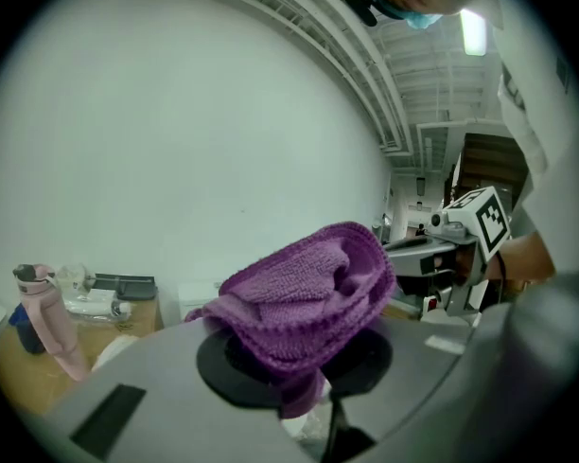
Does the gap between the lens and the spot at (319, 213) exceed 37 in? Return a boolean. true
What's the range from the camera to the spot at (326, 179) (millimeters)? The camera is 1178 mm from the spot at (326, 179).
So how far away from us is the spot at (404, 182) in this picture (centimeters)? The depth is 333.2 cm.
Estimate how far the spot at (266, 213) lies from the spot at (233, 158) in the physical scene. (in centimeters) Roughly 36.0 cm in a straight line.
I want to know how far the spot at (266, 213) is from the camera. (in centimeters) It's 84.8 cm away.
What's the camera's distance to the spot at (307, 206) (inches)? 42.0 in, roughly.
